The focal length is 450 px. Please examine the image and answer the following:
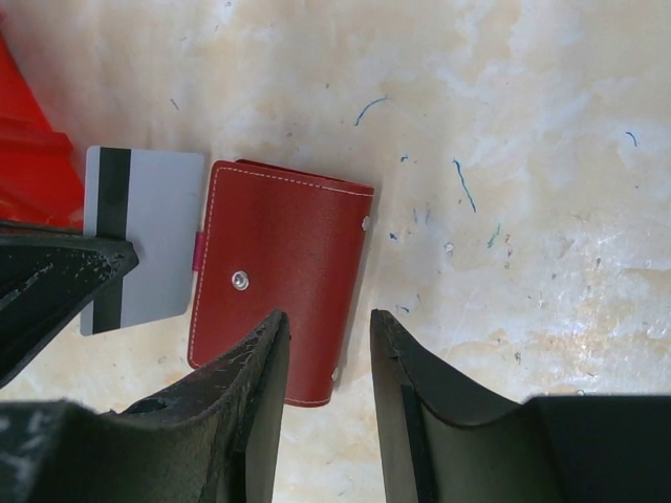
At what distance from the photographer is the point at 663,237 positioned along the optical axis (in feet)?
0.579

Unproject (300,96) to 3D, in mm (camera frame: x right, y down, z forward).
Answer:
(-17, -73, 216)

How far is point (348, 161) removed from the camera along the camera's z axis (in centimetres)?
21.2

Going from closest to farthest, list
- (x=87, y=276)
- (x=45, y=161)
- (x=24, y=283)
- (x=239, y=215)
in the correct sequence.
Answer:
(x=24, y=283) < (x=87, y=276) < (x=239, y=215) < (x=45, y=161)

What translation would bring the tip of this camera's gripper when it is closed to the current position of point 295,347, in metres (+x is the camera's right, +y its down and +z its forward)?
(-0.017, 0.022, 0.057)

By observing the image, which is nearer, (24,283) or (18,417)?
(18,417)

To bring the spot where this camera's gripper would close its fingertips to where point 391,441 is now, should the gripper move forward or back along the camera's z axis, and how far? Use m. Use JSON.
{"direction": "back", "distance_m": 0.056}

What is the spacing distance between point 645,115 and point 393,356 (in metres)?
0.152

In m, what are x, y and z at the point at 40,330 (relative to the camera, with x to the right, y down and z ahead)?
(-0.113, 0.030, 0.174)

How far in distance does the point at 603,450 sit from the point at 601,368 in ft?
0.613

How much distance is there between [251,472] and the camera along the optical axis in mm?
83

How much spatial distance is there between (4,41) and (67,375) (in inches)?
7.96

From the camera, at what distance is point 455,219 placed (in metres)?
0.200

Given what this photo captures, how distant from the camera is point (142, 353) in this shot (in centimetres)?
26.1

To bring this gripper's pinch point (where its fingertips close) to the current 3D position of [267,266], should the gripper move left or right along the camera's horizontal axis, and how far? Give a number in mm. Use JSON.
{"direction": "left", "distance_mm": 29}

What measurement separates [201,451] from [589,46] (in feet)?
0.657

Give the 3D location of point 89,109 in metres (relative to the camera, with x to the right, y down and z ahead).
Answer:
(-0.137, -0.079, 0.254)

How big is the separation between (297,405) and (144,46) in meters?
0.199

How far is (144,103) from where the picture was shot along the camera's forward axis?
0.243 m

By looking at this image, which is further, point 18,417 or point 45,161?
point 45,161

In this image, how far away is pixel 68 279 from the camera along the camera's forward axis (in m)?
0.180

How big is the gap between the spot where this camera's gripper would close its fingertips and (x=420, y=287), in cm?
7.2

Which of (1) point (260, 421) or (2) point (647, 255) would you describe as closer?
(1) point (260, 421)

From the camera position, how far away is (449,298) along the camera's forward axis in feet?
0.672

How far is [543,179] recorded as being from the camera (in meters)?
0.188

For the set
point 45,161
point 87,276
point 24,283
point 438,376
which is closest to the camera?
point 438,376

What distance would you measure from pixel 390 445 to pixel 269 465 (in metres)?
0.031
